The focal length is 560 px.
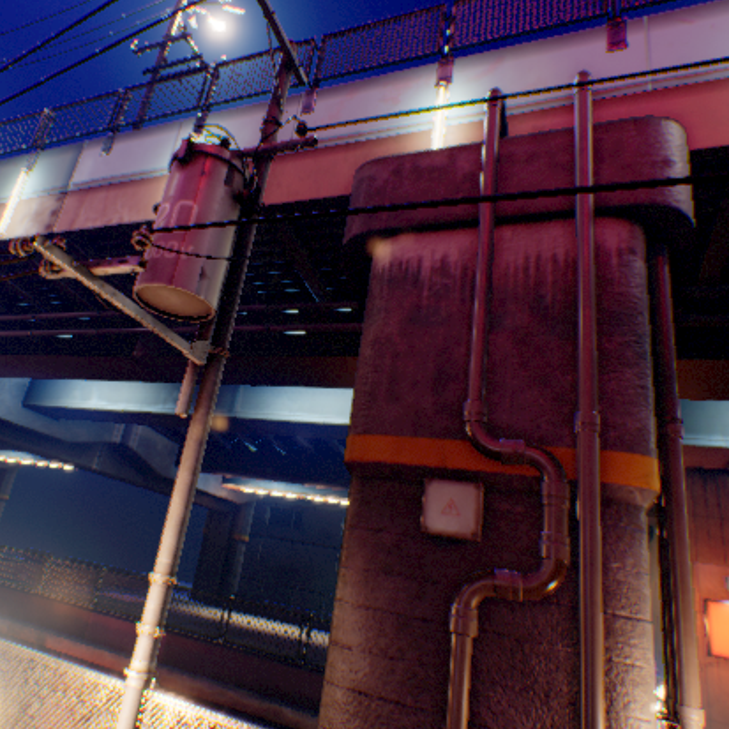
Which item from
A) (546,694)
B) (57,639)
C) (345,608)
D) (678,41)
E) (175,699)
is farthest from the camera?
(57,639)

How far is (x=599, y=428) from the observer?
6.21 m

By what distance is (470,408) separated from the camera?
20.9 feet

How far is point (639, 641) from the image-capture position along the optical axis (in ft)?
18.2

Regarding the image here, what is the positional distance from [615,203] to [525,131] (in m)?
2.48

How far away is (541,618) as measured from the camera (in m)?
5.76

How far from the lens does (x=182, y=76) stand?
39.2 feet

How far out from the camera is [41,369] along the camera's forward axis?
16.7 metres

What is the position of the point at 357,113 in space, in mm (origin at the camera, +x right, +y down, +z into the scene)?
(-174, -4469, 9970)

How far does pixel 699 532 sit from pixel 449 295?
18.1 meters

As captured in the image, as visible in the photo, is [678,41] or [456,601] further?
[678,41]

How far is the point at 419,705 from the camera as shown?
5.75 meters

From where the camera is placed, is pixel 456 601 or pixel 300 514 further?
pixel 300 514

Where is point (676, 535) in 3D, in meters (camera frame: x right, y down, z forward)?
(3.01, 1.67, 6.11)

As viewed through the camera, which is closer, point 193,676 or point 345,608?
point 345,608

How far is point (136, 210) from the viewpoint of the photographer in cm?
1094

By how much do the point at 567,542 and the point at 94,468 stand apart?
90.5 feet

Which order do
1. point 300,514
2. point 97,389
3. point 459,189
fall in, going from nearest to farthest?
point 459,189
point 97,389
point 300,514

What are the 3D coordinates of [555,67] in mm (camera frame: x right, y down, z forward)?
(2857, -4575, 9023)

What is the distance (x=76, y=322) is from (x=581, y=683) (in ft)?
48.4

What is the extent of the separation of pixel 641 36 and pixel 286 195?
5.78 meters

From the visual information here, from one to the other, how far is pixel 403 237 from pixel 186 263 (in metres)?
3.65

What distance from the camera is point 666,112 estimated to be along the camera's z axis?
8.22 metres
